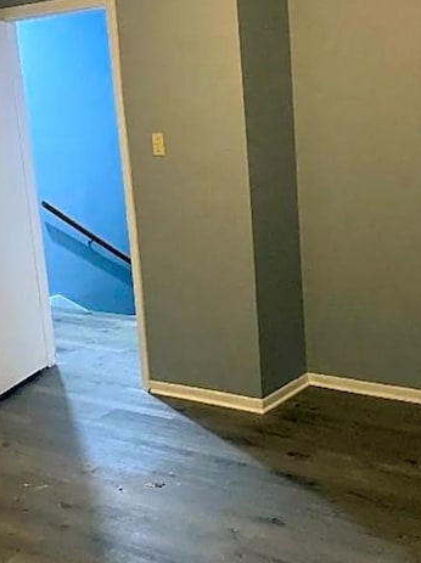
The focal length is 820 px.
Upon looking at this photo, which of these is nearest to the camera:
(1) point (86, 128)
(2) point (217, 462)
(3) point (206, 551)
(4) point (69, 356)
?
(3) point (206, 551)

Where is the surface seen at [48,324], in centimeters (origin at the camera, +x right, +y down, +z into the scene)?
(-91, 24, 472)

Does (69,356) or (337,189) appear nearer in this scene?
(337,189)

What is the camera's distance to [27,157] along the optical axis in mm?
4496

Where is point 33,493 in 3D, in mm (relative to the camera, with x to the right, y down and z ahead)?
(-677, 814, 3233)

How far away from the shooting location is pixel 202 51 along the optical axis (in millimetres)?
3588

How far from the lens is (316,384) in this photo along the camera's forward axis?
4090mm

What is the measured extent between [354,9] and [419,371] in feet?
5.46

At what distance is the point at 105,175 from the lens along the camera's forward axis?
605 cm

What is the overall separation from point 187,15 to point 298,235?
114 cm

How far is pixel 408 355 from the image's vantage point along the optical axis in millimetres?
3745

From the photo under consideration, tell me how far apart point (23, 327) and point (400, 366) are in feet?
6.60

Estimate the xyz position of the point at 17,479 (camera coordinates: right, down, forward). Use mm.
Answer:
(-766, 792, 3363)

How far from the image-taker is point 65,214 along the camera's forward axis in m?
6.33

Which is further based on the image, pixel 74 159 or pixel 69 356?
pixel 74 159

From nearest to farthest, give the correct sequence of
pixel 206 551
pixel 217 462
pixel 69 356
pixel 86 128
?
pixel 206 551 < pixel 217 462 < pixel 69 356 < pixel 86 128

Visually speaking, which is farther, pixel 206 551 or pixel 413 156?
pixel 413 156

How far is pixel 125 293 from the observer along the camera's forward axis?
6412 millimetres

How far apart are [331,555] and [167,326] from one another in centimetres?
173

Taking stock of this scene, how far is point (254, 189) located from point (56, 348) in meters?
2.08

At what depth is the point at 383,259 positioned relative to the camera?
146 inches

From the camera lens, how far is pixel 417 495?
290 cm

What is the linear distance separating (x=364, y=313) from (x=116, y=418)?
127 cm
